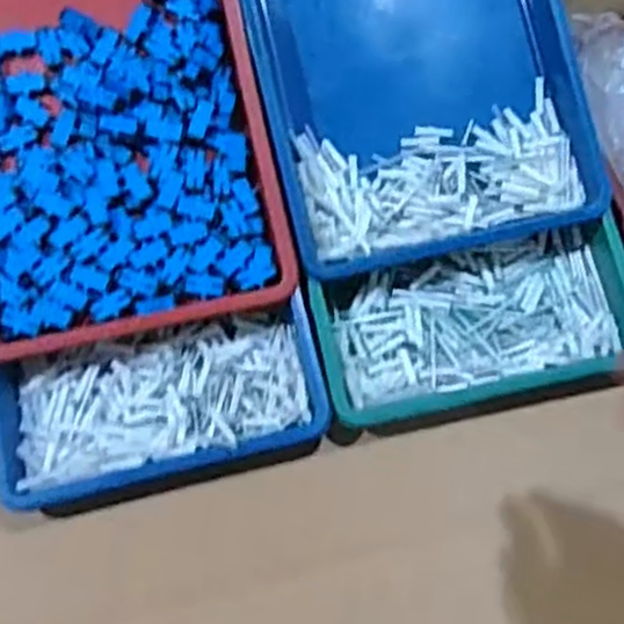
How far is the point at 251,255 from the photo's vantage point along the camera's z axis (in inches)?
24.70

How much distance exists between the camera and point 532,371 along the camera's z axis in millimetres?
621

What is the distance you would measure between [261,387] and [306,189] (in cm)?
15.2

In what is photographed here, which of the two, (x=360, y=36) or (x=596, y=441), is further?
(x=360, y=36)

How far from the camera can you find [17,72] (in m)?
0.637

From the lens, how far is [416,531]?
60.5 cm

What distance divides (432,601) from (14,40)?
1.681ft

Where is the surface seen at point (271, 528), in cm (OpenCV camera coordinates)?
(-2.8, 15.3, 61.2)

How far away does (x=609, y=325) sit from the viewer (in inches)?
24.61

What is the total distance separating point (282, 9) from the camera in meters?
0.649

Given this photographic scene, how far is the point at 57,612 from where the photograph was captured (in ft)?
1.984

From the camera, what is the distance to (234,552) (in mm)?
610

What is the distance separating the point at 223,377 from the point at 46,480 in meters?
0.142

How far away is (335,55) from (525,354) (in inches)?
10.80

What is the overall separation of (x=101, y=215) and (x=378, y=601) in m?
0.340

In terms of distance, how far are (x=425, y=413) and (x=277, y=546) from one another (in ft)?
0.464

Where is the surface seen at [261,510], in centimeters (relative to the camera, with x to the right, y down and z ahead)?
(-3.6, 14.2, 61.6)

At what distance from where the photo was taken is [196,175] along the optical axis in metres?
0.632

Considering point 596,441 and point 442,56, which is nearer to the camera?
point 596,441

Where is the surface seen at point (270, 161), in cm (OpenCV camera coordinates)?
(-3.0, -10.9, 60.3)
